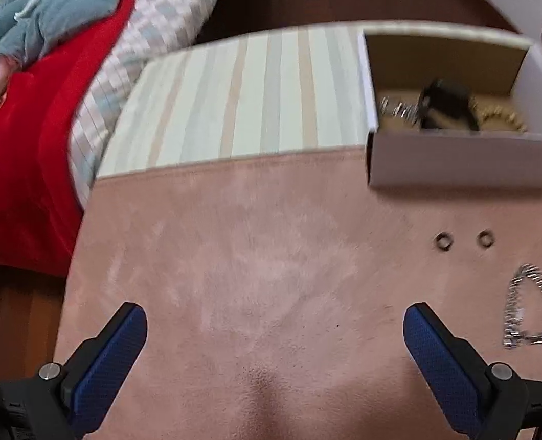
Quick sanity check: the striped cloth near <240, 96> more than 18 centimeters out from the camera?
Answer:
Yes
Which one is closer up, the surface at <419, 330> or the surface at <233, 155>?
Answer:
The surface at <419, 330>
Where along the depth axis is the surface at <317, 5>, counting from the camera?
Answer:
114.8 centimeters
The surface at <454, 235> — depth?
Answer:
20.9 centimeters
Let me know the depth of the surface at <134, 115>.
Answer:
35.0 centimeters
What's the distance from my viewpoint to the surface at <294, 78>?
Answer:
31.3 centimeters
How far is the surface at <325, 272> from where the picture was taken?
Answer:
22.1 centimeters
